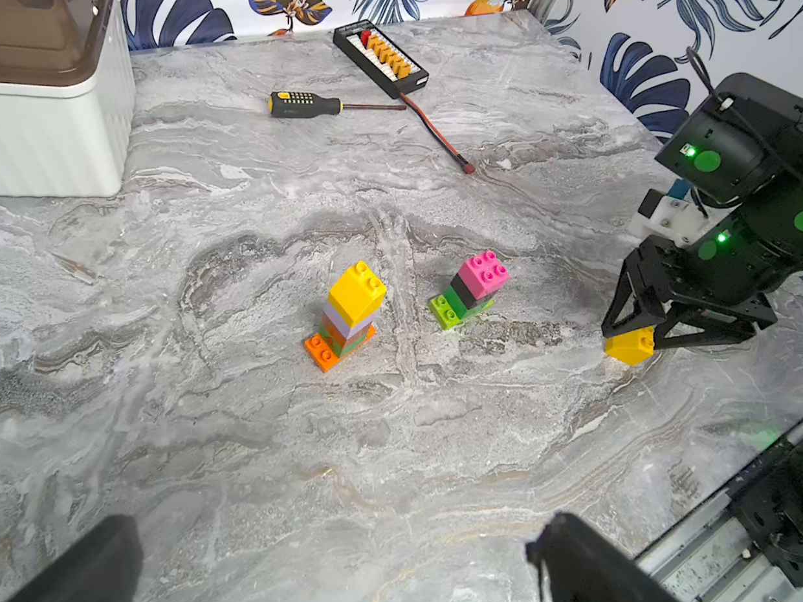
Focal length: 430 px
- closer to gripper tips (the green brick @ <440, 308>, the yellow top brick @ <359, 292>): the yellow top brick
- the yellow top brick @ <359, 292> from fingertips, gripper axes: 1.2 cm to the right / 6.1 cm down / 23.6 cm forward
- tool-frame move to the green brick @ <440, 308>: 9.8 cm to the right / 12.0 cm down / 32.1 cm forward
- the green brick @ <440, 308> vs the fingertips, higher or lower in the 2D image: higher
